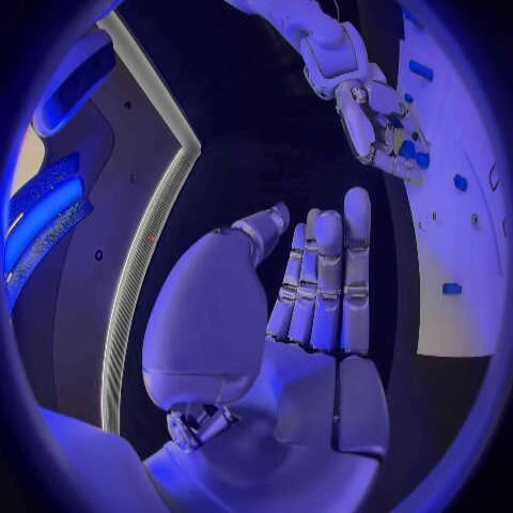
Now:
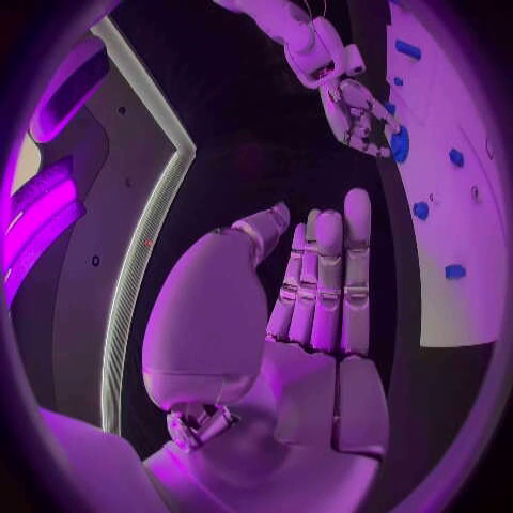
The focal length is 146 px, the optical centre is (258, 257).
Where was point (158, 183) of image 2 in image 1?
[162, 180]
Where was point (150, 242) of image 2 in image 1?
[153, 238]
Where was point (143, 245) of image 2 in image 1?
[146, 241]
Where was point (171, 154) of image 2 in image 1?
[176, 151]
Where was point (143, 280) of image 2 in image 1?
[146, 277]
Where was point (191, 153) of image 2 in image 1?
[196, 151]
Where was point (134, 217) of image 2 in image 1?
[137, 213]
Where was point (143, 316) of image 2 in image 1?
[145, 313]
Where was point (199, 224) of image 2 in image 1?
[203, 223]
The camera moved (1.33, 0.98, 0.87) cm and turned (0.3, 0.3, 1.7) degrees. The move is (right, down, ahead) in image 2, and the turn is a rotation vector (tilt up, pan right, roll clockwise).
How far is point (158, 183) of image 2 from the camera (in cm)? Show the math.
In image 1: (162, 180)
Lens distortion: too large to triangulate
Depth ≈ 108.9 cm
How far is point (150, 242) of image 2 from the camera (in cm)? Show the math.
In image 1: (153, 238)
Lens distortion: too large to triangulate
Depth ≈ 101.7 cm
